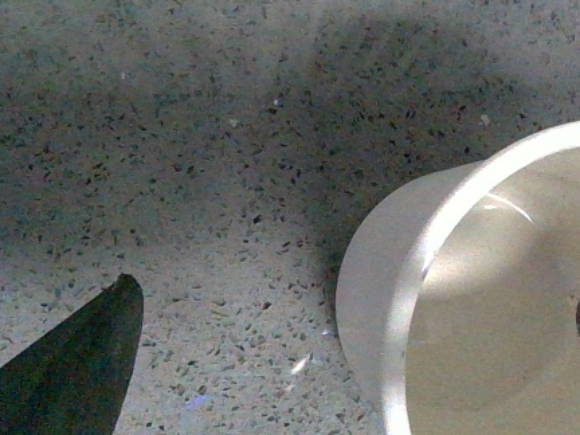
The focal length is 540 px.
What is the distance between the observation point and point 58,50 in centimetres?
16.6

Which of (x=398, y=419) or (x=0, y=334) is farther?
(x=0, y=334)

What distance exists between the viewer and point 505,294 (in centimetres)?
17.7

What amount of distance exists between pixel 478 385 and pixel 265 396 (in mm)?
69

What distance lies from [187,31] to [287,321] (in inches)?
3.83

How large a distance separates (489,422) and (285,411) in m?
0.064

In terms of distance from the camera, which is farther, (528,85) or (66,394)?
(528,85)

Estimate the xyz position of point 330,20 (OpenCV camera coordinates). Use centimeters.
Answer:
(1.4, -6.5, 17.4)

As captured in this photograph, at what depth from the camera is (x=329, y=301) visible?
17.1 centimetres

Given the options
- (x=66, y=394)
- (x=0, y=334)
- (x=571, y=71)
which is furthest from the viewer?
(x=571, y=71)

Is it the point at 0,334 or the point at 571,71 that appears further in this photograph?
the point at 571,71

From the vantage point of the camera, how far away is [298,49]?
0.172 m

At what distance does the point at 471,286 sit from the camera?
6.96 inches

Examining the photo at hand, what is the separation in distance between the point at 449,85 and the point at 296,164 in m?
0.059

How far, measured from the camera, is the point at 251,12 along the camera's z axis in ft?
0.563

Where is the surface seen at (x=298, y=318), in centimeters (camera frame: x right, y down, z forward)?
(0.3, 3.1, 16.9)

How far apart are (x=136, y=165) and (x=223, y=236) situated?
0.035 m

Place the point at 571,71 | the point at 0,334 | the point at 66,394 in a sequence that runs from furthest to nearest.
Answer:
the point at 571,71, the point at 0,334, the point at 66,394

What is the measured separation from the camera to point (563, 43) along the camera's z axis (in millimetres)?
181

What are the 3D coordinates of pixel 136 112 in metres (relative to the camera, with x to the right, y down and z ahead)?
(-0.048, -0.033, 0.167)

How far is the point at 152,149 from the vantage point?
0.548ft

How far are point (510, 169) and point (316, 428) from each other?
11.0 cm

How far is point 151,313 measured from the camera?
16.7cm
